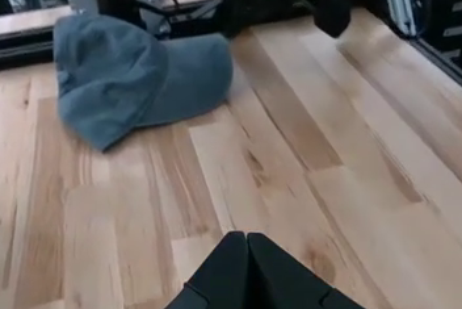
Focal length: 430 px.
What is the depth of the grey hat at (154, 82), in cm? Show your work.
True size ≈ 19.2 cm
Opposite edges: (58, 82), (230, 82)
Apparent size = 230 − 58 = 172 px
Depth = focal length × true size ÷ apparent size = 430 × 19.2 ÷ 172 = 48.0 cm
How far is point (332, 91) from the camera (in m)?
0.502
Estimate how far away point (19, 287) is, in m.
0.337
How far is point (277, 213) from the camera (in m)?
0.375
